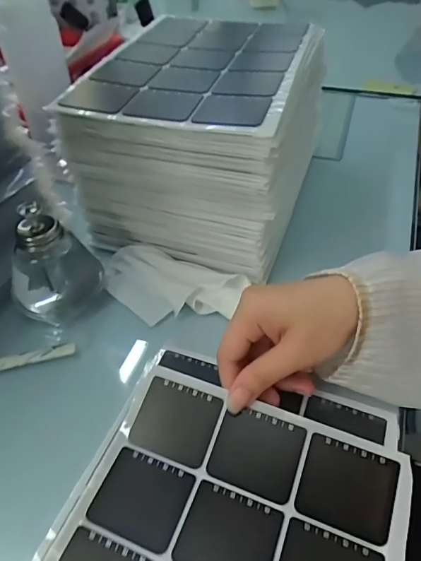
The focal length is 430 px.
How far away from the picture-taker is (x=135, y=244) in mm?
440

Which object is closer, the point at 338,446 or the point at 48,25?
the point at 338,446

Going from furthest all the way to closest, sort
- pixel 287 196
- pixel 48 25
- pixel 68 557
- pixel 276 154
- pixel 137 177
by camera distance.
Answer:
pixel 287 196 > pixel 48 25 > pixel 137 177 > pixel 276 154 > pixel 68 557

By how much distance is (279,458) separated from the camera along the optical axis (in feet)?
0.917

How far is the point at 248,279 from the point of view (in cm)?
40.6

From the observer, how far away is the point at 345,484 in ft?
0.881

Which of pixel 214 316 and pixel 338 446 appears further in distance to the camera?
pixel 214 316

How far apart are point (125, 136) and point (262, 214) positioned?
13.1 centimetres

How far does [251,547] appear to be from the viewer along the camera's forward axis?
0.829 feet

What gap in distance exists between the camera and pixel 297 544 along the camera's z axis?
0.253 meters

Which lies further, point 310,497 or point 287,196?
point 287,196

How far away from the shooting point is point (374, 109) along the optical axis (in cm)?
68.7

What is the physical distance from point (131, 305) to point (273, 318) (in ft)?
0.552

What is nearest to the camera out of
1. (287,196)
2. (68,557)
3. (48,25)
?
(68,557)

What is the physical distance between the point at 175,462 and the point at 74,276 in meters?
0.196

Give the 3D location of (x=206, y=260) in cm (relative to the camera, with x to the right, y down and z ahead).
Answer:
(-0.4, -2.0, 41.8)

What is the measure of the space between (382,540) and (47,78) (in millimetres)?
532

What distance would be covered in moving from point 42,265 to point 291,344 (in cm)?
22.4

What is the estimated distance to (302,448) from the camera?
0.280 meters

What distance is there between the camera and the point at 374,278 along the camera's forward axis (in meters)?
0.284

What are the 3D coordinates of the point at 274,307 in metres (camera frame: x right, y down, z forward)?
(0.042, 0.018, 0.279)

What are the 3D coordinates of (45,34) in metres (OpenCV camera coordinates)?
(-0.178, -0.266, 0.465)

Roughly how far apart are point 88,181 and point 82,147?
3.7 centimetres
